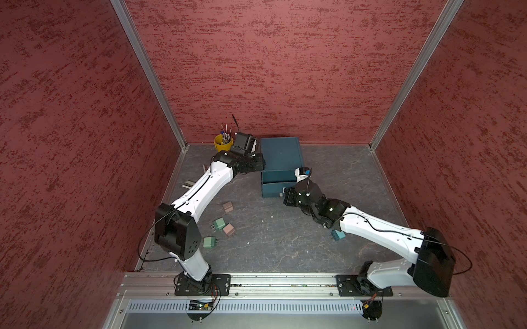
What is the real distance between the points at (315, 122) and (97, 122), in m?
0.968
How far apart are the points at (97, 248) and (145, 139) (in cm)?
45.3
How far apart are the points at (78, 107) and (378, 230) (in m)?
0.891
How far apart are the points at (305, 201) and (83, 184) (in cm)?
67.3
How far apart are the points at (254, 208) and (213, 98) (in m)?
0.596
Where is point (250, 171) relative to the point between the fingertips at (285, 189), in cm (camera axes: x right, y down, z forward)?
-13.7, -7.6, -4.0
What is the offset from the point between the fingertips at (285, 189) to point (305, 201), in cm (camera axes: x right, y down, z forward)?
4.7, 0.9, -20.0
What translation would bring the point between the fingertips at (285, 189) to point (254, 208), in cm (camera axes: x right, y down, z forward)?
-13.8, 11.2, 16.0
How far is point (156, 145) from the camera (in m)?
0.985
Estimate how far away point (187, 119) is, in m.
1.124
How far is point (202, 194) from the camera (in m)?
0.497
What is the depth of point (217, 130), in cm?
118.1
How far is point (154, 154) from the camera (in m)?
0.970
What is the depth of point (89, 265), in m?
0.622
